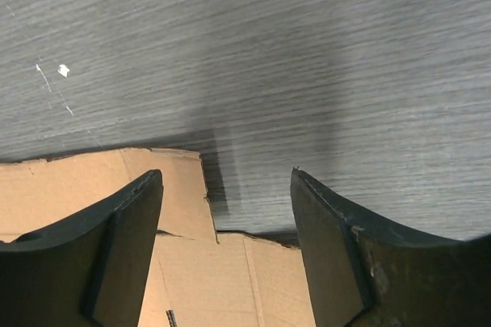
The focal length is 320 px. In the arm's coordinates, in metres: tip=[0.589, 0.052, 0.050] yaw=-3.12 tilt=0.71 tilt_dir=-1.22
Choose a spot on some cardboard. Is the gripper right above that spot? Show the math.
Cardboard: pixel (222, 280)
Going straight down, the gripper lands at: (237, 159)
Error right in the picture ≈ -0.011 m
Error up in the picture ≈ -0.082 m
Picture right, in the arm's axes = (cos(yaw), sin(yaw)) = (cos(-3.12), sin(-3.12)) = (-1.000, -0.022)
Picture up, in the arm's axes = (-sin(yaw), cos(yaw)) = (0.022, -1.000)
Move = error right × picture right + error up × picture up = -0.011 × (-1.000, -0.022) + (-0.082) × (0.022, -1.000) = (0.009, 0.082) m
Goal = tip + move = (0.589, 0.052) + (0.009, 0.082) = (0.598, 0.134) m
Length of the move = √(0.009² + 0.082²) = 0.082 m
Lined up (within 0.02 m)? 0.082 ≥ 0.02, so no
